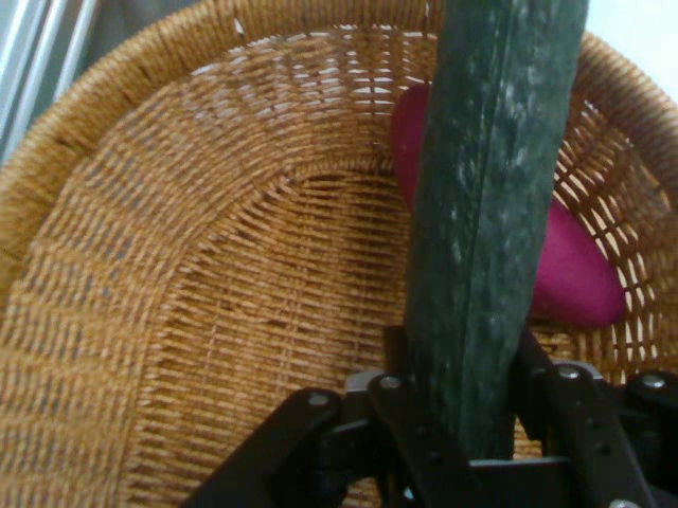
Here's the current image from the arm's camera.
Input: I want to know how far pixel column 316, row 127 is from the camera. A rough figure will do.
Output: 11in.
Input: Please report the distance between the lens and pixel column 254, row 94. A rough figure will do.
Output: 10in.
Input: Compute the depth of pixel column 221, row 321 in camera coordinates. A rough figure will do.
Output: 11in.
Input: For this image, determine the depth of pixel column 514, row 240. A rough figure will do.
Output: 6in.
Input: Say which is nearer to the lens: pixel column 48, row 141 or pixel column 243, row 276.
Output: Pixel column 48, row 141.
Input: Estimate the distance from the camera to pixel column 325, row 412. A rough figure will do.
Output: 5in.
